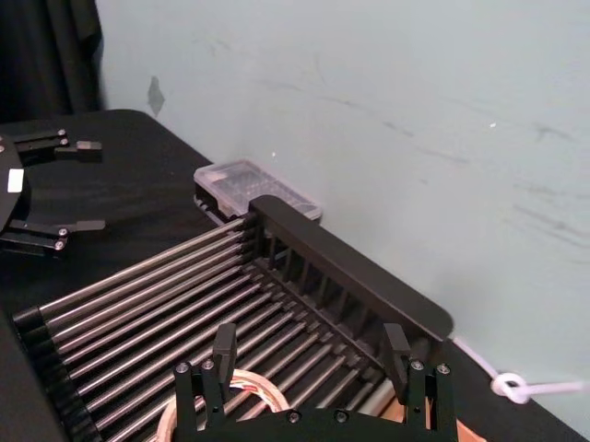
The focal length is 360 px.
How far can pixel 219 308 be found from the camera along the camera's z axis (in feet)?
1.13

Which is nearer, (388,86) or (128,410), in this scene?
(128,410)

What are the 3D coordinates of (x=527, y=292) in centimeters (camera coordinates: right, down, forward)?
(19.0, 5.4, 29.6)

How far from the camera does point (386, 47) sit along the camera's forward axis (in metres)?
0.32

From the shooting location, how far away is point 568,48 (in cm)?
22.9

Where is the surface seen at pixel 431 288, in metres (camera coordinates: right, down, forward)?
(0.136, 0.063, 0.368)

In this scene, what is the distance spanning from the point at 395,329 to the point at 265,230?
0.747 ft

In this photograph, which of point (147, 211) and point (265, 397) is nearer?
point (265, 397)

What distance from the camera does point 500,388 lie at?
319 millimetres

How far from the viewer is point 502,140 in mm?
274

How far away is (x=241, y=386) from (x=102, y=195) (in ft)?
1.13

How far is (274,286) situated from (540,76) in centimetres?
28.3

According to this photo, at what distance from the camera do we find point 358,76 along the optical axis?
0.35 meters

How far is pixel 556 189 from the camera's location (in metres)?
0.26

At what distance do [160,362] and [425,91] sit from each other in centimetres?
31.6

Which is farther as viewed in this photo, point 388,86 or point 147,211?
point 147,211

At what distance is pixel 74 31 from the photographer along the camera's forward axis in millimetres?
768
